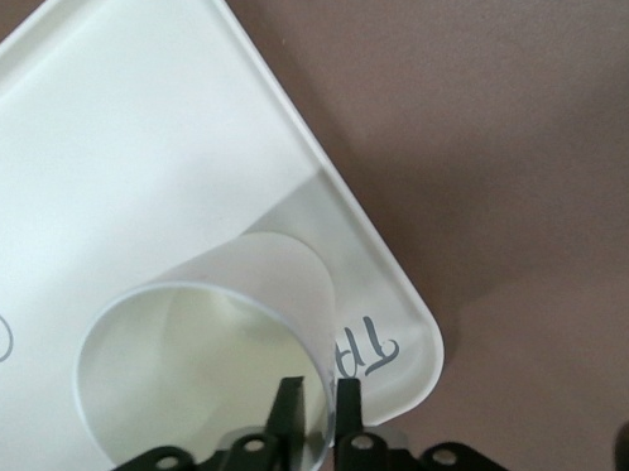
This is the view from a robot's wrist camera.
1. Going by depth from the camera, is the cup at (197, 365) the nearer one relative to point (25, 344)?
Yes
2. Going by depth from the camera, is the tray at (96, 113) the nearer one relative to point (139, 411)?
No
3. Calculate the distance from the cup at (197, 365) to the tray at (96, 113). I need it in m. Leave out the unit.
0.114
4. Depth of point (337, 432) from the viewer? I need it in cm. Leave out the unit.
12.7
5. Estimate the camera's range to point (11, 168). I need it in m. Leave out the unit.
0.229
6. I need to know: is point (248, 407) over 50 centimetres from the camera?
No
